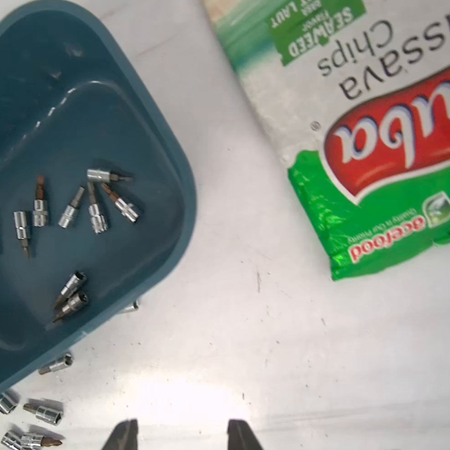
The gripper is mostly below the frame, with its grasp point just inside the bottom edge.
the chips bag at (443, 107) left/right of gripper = Right
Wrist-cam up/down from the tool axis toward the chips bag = Up
